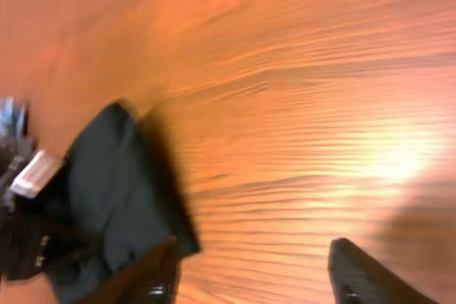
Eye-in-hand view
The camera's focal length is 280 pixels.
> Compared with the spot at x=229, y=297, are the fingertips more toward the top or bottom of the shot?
top
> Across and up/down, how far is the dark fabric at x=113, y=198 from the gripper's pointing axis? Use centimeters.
16.7 cm left, then 11.2 cm down
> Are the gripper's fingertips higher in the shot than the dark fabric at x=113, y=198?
no
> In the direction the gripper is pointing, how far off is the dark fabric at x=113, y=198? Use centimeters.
around 19.6 cm
